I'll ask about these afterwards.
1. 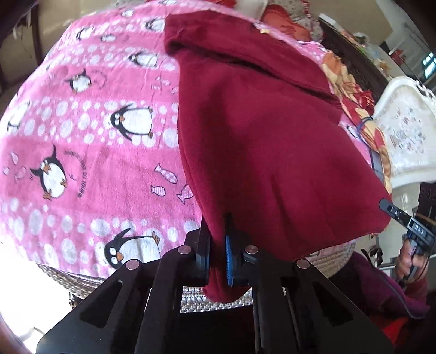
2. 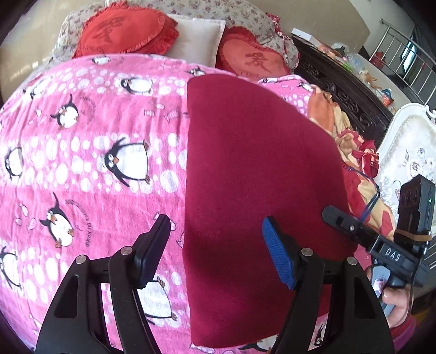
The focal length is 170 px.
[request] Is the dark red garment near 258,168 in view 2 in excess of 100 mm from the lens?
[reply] Yes.
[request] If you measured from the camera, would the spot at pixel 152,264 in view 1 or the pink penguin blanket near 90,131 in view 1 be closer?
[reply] spot at pixel 152,264 in view 1
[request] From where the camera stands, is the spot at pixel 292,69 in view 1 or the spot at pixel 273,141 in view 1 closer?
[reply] spot at pixel 273,141 in view 1
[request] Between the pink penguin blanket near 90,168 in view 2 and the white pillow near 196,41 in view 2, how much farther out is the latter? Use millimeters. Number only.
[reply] 341
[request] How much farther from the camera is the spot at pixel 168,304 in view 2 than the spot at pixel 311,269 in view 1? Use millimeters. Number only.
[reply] 56
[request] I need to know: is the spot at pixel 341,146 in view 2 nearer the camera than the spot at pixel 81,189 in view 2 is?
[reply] No.
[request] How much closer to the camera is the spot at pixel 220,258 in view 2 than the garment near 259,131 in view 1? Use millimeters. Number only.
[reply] 66
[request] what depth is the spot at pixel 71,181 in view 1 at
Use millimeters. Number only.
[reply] 117
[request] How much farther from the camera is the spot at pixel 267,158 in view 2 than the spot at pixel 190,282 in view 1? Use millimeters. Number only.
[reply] 82
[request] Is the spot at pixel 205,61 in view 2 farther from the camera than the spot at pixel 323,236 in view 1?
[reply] Yes.
